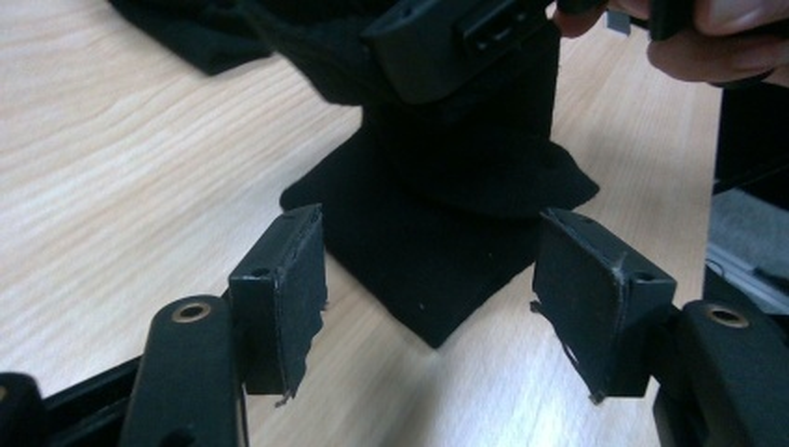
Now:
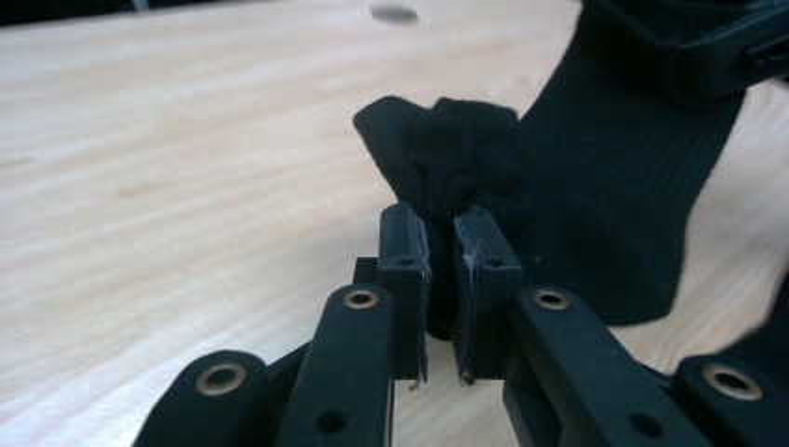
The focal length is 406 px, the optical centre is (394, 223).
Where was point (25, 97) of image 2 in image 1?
out of view
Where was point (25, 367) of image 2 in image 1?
out of view
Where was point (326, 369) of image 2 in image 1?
on the gripper
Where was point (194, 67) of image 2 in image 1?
out of view
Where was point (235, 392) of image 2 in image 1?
on the gripper
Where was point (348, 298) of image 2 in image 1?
on the gripper
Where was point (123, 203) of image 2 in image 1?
out of view
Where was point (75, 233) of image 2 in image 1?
out of view
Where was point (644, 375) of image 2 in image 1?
on the gripper
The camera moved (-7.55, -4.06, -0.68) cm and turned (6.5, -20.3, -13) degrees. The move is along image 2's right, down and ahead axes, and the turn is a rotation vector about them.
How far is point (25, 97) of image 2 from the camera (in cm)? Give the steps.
Match in image 1: out of view, so can't triangulate
Depth by eye ≈ 26.8 cm
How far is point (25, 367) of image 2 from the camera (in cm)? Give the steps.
Match in image 1: out of view, so can't triangulate
Depth by eye ≈ 14.8 cm
